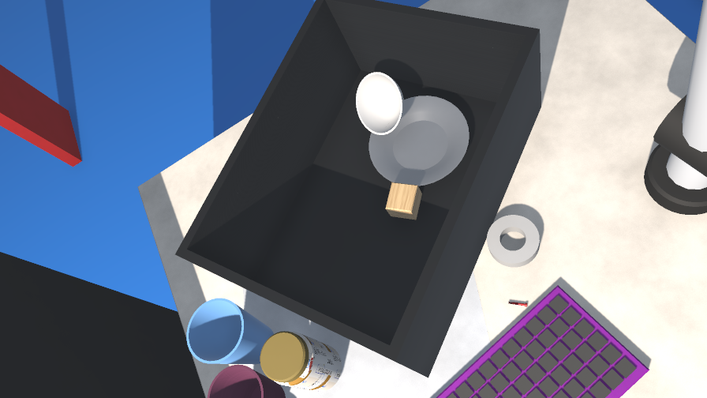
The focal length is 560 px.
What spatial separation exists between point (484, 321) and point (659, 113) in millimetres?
355

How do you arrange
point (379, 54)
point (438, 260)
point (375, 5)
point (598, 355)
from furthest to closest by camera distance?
point (379, 54) → point (375, 5) → point (598, 355) → point (438, 260)

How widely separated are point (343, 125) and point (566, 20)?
36.4cm

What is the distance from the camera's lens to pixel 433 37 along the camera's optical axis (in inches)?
28.32

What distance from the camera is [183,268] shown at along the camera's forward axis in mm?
863

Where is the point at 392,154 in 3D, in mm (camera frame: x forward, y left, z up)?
(815, -57, 65)

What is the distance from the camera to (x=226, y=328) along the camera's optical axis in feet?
2.466

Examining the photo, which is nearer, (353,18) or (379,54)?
(353,18)

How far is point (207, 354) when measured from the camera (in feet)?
2.287

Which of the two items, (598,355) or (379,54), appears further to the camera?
(379,54)

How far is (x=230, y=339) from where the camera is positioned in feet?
2.495

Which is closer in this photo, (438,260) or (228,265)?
(438,260)

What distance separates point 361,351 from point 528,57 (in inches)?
16.40

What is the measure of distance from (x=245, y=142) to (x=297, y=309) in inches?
9.05

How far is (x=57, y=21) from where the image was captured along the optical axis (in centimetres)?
240.9

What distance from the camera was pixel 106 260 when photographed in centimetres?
183.3

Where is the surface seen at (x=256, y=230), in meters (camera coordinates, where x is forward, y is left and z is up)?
(0.782, 0.136, -0.044)

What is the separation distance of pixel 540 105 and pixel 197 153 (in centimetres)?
55.3

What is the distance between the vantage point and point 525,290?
69.3 centimetres

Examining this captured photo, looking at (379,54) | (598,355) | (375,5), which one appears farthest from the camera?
(379,54)

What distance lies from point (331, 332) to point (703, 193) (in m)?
0.484

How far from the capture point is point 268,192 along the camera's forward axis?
0.778m

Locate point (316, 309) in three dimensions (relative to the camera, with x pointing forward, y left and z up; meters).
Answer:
(0.766, 0.051, -0.152)
